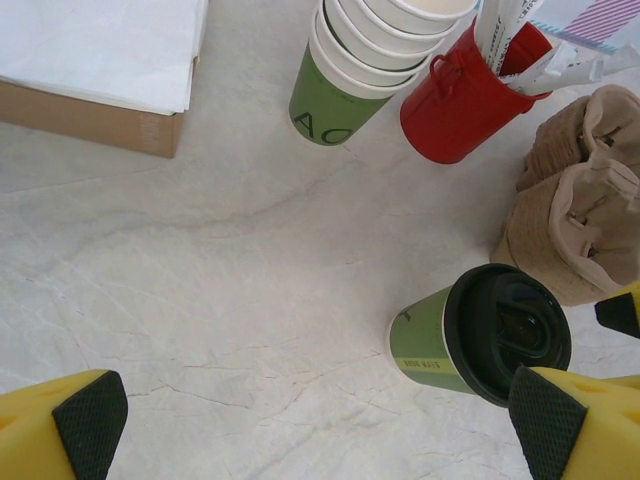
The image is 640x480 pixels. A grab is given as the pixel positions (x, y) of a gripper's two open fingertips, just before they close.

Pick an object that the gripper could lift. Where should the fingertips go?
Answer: [[455, 263], [522, 380]]

